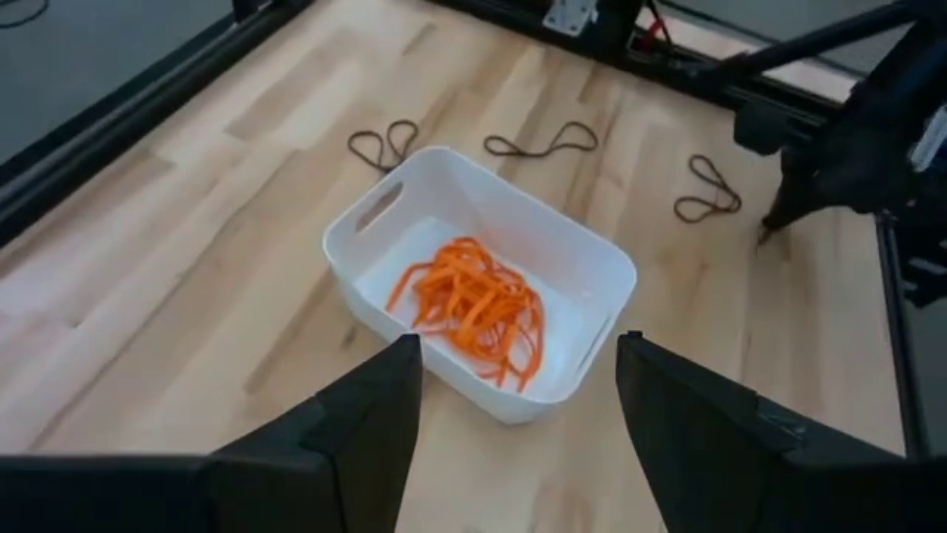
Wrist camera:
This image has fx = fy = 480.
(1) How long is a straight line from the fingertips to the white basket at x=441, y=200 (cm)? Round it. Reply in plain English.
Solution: About 32 cm from the white basket at x=441, y=200.
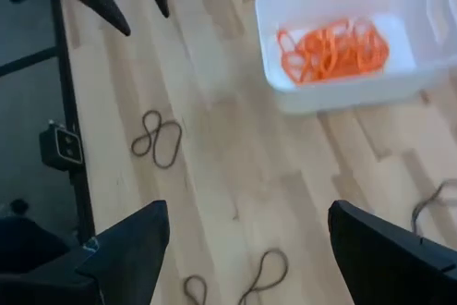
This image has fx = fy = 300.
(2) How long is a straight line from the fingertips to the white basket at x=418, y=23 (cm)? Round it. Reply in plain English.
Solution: About 38 cm from the white basket at x=418, y=23.
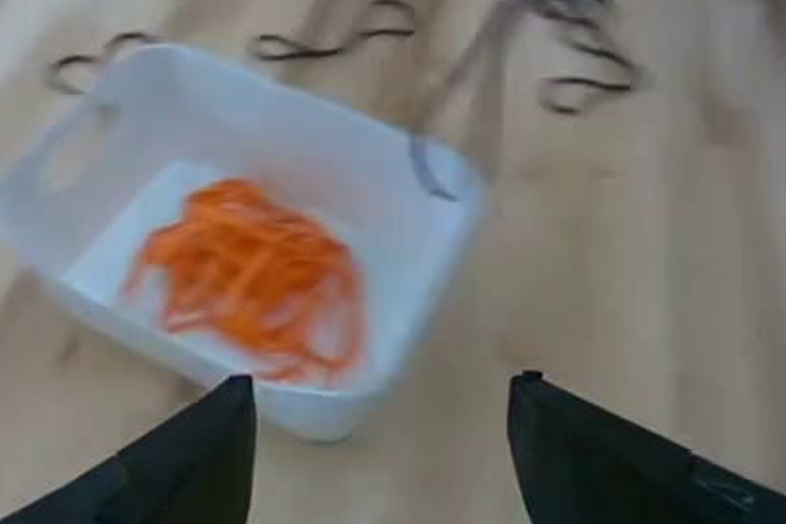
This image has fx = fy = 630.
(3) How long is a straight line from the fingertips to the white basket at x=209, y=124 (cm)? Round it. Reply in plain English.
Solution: About 28 cm from the white basket at x=209, y=124.
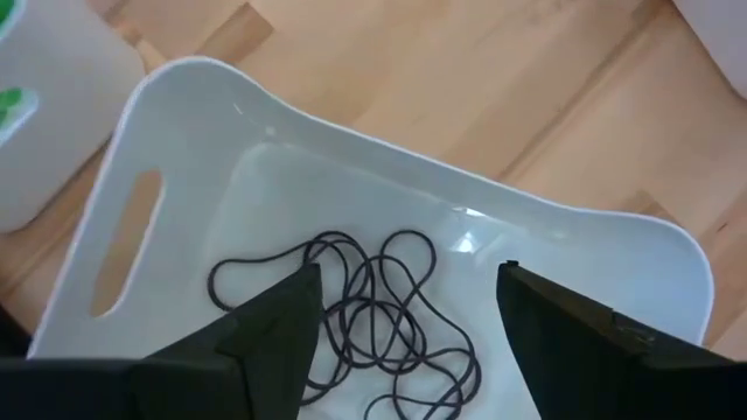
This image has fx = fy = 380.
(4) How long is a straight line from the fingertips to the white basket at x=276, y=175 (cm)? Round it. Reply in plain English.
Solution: About 11 cm from the white basket at x=276, y=175.
